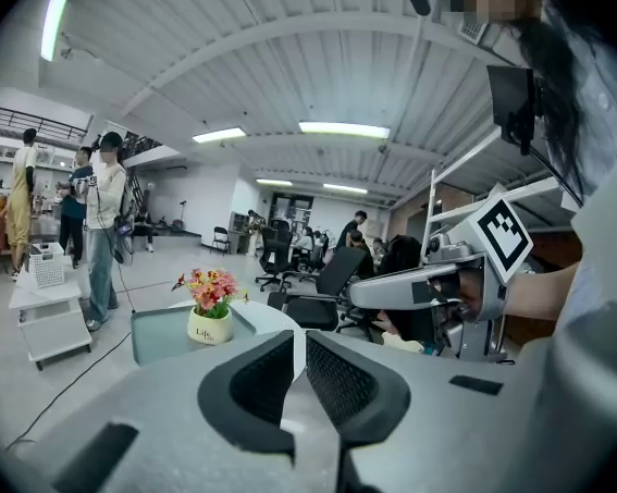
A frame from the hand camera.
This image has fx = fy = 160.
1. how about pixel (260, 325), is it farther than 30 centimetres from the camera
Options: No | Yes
Yes
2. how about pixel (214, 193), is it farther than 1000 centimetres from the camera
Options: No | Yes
No
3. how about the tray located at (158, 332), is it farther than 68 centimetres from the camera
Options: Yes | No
No
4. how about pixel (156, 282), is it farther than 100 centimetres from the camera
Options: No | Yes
Yes
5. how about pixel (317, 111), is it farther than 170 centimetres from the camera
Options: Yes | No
Yes
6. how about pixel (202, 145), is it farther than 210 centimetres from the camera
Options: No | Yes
Yes
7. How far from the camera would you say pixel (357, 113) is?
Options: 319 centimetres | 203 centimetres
203 centimetres
